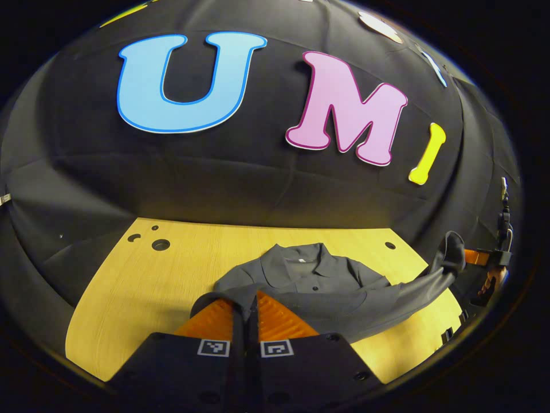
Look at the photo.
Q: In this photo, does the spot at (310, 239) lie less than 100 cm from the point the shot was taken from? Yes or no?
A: Yes
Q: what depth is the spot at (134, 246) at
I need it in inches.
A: It's roughly 15.5 in from the lens.
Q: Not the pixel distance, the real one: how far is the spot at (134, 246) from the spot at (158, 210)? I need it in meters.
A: Close to 0.150 m.
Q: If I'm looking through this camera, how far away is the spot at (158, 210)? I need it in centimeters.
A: I'd estimate 47.8 cm.
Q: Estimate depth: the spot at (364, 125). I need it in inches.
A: The camera is 16.4 in from the spot at (364, 125).
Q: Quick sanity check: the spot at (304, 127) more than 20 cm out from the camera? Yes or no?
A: Yes
